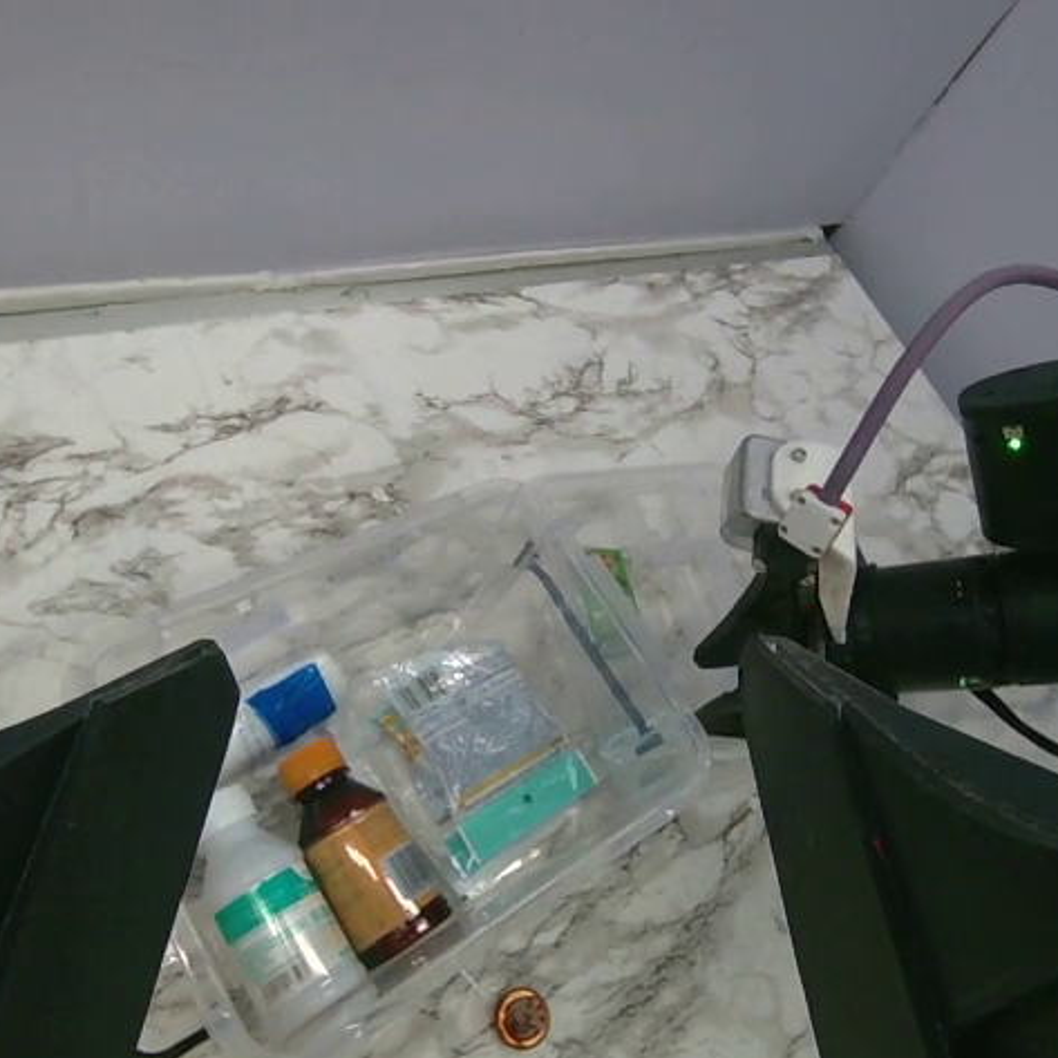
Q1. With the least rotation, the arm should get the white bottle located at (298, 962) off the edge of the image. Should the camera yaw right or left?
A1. right

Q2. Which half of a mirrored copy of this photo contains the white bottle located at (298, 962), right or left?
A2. right

